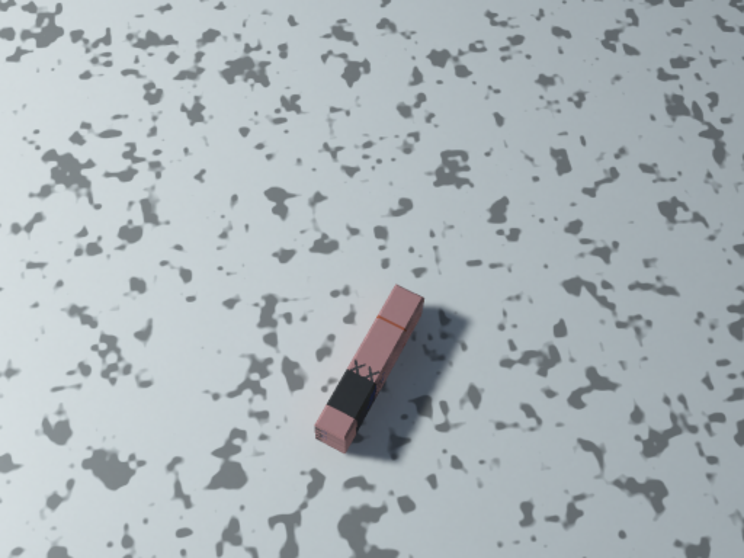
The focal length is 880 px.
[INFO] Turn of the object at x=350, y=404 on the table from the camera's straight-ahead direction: 24 degrees
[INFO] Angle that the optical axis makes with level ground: 63 degrees
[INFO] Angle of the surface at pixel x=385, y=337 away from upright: 90 degrees
